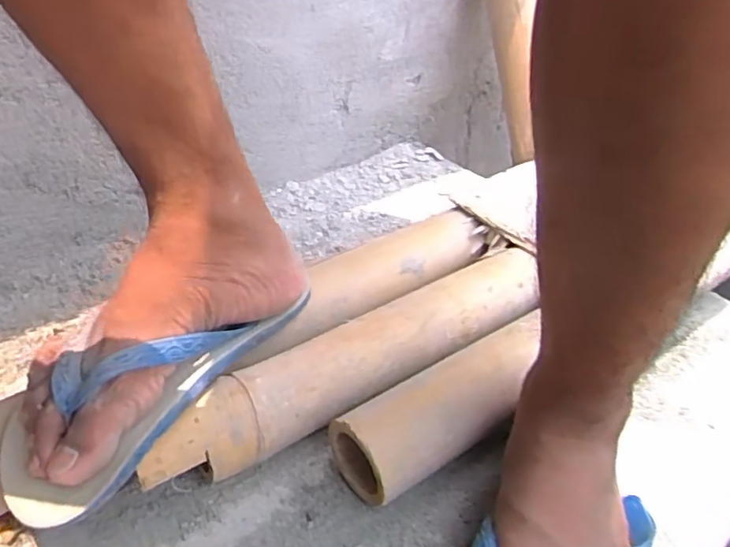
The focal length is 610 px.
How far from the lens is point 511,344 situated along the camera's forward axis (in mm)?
440

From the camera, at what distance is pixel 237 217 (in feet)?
1.324

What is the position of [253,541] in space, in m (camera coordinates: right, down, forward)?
(-0.071, 0.171, 0.390)

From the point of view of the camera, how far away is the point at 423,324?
472 mm

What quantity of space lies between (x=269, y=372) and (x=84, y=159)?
1.029 ft

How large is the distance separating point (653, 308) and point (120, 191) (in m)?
0.530

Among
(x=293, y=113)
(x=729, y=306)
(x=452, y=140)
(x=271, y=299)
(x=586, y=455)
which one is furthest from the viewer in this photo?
(x=452, y=140)

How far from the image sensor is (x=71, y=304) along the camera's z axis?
22.27 inches

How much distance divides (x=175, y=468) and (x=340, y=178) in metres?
0.476

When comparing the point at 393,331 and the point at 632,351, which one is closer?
the point at 632,351

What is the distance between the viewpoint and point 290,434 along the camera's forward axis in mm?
416

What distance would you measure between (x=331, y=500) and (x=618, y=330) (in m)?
0.235

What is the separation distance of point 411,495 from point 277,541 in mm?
93

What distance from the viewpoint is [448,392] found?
0.416m

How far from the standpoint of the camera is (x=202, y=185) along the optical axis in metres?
0.384

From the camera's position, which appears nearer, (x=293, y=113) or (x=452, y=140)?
(x=293, y=113)

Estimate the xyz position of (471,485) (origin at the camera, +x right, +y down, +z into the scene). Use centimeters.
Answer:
(7.3, 14.6, 42.3)

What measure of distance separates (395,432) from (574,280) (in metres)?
0.166

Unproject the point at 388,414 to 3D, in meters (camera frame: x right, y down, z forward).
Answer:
(0.015, 0.091, 0.395)

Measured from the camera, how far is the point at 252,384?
1.366 ft

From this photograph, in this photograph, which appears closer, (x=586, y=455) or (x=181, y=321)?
(x=586, y=455)

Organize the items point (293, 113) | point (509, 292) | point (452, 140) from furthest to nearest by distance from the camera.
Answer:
point (452, 140) > point (293, 113) > point (509, 292)

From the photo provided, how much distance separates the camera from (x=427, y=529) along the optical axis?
397 mm
